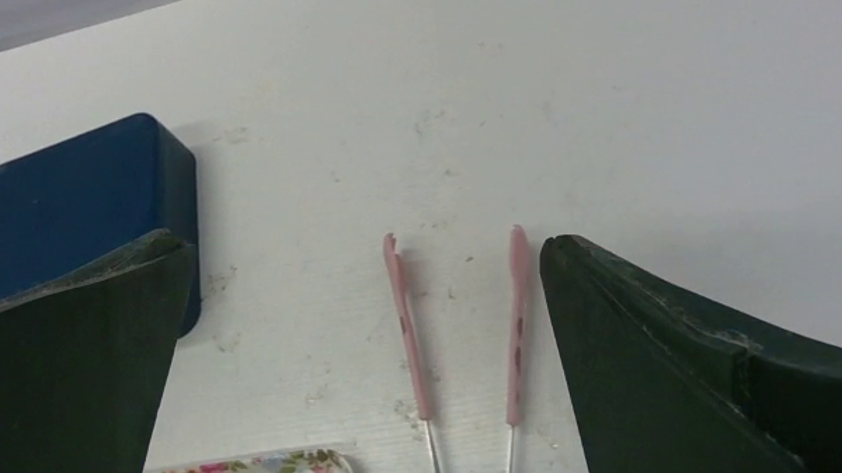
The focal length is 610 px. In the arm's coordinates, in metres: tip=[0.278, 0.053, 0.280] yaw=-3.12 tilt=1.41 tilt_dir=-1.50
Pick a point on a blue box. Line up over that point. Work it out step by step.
Blue box: pixel (105, 187)
Where the gripper would land: (503, 412)
Offset right in the picture ≈ -0.289 m
Offset up in the picture ≈ 0.173 m
Picture right, in the arm's axes = (cos(yaw), sin(yaw)) = (cos(-3.12), sin(-3.12)) = (-1.000, -0.022)
Picture up, in the arm's axes = (-sin(yaw), cos(yaw)) = (0.022, -1.000)
Move = offset right × picture right + offset up × picture up = -0.289 × (-1.000, -0.022) + 0.173 × (0.022, -1.000) = (0.293, -0.167) m
Goal = tip + move = (0.278, 0.053) + (0.293, -0.167) = (0.571, -0.114) m
Distance to move = √(0.293² + (-0.167)²) = 0.337 m
Lined up before the move (within 0.02 m)? 0.337 ≥ 0.02, so no
